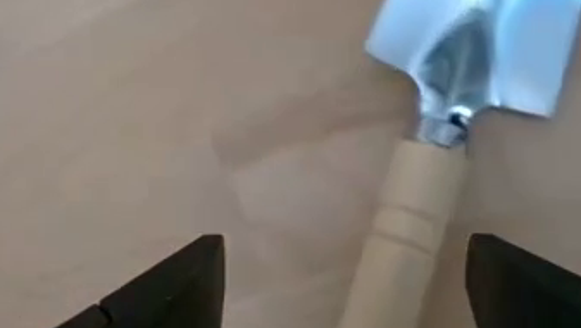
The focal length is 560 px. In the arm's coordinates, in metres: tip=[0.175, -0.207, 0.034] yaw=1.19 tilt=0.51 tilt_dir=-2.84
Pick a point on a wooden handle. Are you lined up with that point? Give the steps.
Wooden handle: at (421, 190)
Where the gripper would land: (376, 238)
Error right in the image ~ 0.011 m
Error up in the image ~ 0.012 m
Image right, in the arm's axes = (cos(yaw), sin(yaw)) = (cos(1.19), sin(1.19)) = (0.372, 0.928)
Image up, in the arm's axes = (-sin(yaw), cos(yaw)) = (-0.928, 0.372)
Move = error right * image right + error up * image up = 0.011 * (0.372, 0.928) + 0.012 * (-0.928, 0.372) = (-0.007, 0.015) m
New position = tip + move = (0.175, -0.207) + (-0.007, 0.015) = (0.168, -0.192) m
Length of the move = sqrt((-0.007)**2 + 0.015**2) = 0.017 m
Lined up (within 0.02 m)? 0.017 < 0.02, so yes
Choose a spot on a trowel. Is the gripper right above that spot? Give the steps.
Trowel: at (480, 16)
Where the gripper would land: (376, 238)
Error right in the image ~ 0.026 m
Error up in the image ~ 0.056 m
Image right, in the arm's axes = (cos(yaw), sin(yaw)) = (cos(1.19), sin(1.19)) = (0.372, 0.928)
Image up, in the arm's axes = (-sin(yaw), cos(yaw)) = (-0.928, 0.372)
Move = error right * image right + error up * image up = 0.026 * (0.372, 0.928) + 0.056 * (-0.928, 0.372) = (-0.042, 0.045) m
New position = tip + move = (0.175, -0.207) + (-0.042, 0.045) = (0.133, -0.162) m
Length of the move = sqrt((-0.042)**2 + 0.045**2) = 0.062 m
Lined up (within 0.02 m)? 0.062 >= 0.02, so no
